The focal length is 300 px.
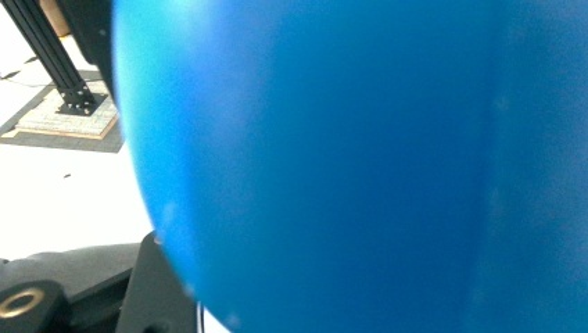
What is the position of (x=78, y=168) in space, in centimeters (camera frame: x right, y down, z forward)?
(-91.2, 1.1, 126.8)

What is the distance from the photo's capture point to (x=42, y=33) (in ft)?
4.727

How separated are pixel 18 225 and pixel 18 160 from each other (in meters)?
0.377

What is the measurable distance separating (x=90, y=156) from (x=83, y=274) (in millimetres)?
1123

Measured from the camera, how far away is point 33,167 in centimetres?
125.9

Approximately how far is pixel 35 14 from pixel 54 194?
0.909 m

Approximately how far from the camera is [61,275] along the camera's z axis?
1.302 feet

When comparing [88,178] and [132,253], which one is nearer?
[132,253]

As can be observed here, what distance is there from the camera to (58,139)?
1.382 m

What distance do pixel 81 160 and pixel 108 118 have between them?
11.53 inches

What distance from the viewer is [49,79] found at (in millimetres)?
1713

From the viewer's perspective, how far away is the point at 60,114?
1.504m

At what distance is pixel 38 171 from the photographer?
1.244 m

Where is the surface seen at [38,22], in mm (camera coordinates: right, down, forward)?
(-1212, -679, 1423)

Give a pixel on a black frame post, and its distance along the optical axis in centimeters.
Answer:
(53, 58), 148.6 centimeters

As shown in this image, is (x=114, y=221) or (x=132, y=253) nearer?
(x=132, y=253)

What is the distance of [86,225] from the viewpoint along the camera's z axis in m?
1.081
